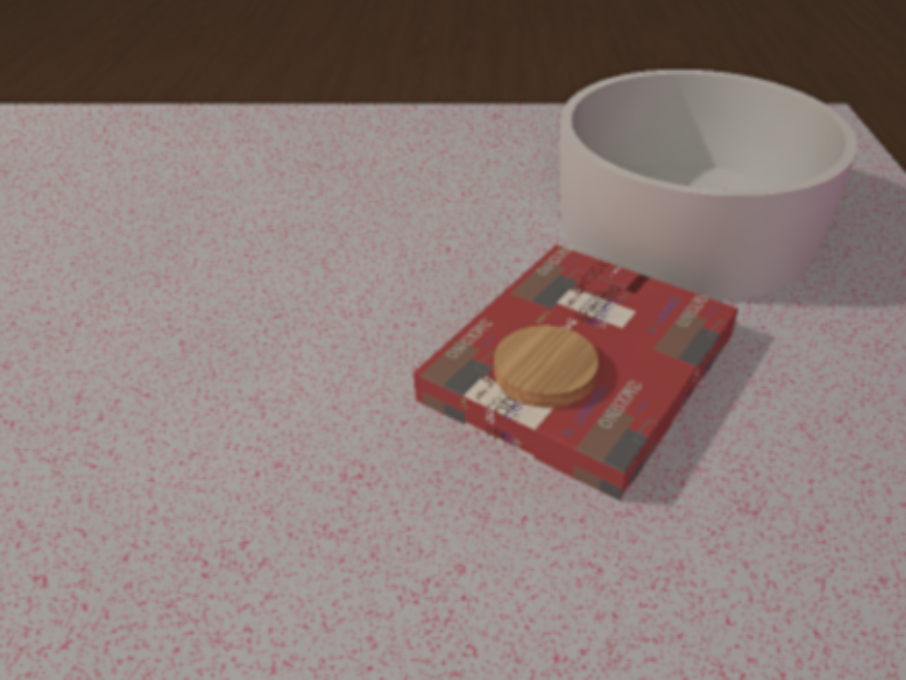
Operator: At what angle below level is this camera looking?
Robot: 40 degrees
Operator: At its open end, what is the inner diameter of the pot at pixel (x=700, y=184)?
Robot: 11.8 cm
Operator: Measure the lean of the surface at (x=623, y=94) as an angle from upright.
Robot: 2 degrees
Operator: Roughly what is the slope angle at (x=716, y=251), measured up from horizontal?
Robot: 87 degrees
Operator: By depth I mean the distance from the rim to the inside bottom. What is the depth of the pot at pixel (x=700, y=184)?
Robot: 4.7 cm
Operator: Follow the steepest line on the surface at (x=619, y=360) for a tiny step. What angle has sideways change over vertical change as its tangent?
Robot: 90 degrees
